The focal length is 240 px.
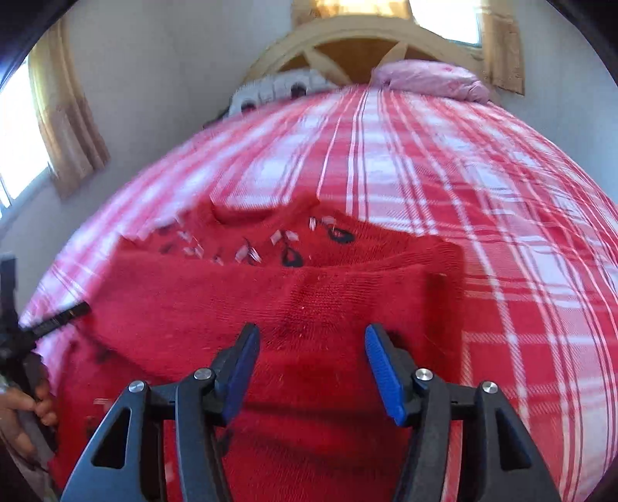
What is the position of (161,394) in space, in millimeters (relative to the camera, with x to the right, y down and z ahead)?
(-52, 45, 63)

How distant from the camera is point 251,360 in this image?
0.315ft

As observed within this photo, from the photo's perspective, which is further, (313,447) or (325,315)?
(325,315)

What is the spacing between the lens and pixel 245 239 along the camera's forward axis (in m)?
0.238

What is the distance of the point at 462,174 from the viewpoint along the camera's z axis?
0.888 ft

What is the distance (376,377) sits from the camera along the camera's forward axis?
9.1cm

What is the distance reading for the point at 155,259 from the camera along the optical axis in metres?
0.236

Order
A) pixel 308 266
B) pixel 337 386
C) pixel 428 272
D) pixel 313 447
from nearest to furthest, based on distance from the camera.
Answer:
pixel 313 447, pixel 337 386, pixel 428 272, pixel 308 266

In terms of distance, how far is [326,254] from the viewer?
0.202 meters

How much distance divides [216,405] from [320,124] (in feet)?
2.018

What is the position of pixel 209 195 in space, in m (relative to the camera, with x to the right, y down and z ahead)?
(-0.157, -0.111, 0.338)

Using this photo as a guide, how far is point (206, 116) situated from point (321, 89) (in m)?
1.176

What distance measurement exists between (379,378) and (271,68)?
186.8cm

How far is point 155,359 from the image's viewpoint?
0.469ft

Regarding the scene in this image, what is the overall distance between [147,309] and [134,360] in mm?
52

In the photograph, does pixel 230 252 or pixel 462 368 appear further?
pixel 230 252

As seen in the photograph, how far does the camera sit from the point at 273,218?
25.3 centimetres

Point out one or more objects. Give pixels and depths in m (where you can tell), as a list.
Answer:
- pink pillow (428, 80): 0.743 m
- small red knit sweater (309, 293): 0.162 m
- wooden headboard (367, 42)
